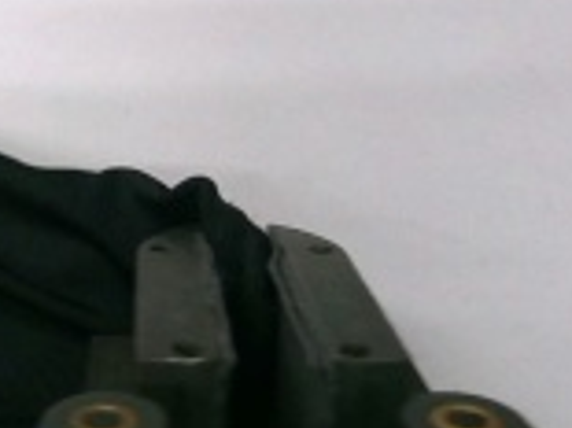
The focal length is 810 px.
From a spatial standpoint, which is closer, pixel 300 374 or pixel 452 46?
pixel 300 374

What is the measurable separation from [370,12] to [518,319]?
6.0 centimetres

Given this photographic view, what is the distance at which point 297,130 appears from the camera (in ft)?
0.439

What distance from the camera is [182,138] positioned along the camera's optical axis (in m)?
0.133

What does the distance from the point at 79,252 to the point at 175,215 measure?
15mm

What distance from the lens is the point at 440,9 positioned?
147 millimetres

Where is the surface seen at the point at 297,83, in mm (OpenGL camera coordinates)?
(1, 22, -139)

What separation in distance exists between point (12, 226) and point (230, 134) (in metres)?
0.040

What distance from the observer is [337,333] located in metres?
0.079

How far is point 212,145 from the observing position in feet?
0.434

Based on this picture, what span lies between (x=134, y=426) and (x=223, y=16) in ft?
0.314

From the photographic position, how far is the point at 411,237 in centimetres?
12.4

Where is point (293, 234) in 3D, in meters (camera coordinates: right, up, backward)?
(0.001, -0.003, -0.101)

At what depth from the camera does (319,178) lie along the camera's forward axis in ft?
0.424

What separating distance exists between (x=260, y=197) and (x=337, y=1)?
4.4cm

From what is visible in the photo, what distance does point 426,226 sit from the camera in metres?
0.125

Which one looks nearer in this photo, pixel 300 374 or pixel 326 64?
pixel 300 374

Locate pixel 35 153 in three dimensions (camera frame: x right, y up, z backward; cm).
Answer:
(-3.8, 0.9, -11.8)

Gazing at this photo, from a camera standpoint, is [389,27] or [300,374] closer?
[300,374]

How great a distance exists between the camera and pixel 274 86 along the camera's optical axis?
138mm
